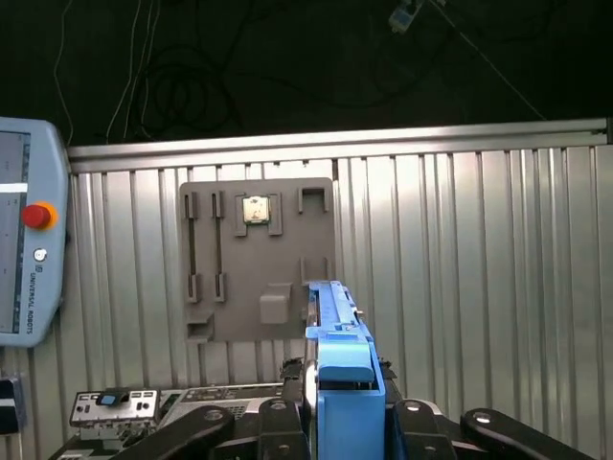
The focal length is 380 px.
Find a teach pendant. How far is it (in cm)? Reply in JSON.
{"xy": [25, 241], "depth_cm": 48.1}
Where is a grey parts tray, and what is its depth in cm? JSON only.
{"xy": [256, 259], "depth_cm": 51.4}
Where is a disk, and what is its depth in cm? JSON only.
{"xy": [338, 336], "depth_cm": 13.4}
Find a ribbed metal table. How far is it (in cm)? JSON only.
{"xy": [480, 287], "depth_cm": 52.3}
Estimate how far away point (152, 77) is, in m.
1.347
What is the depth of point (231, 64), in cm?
133.6
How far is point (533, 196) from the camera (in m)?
0.521
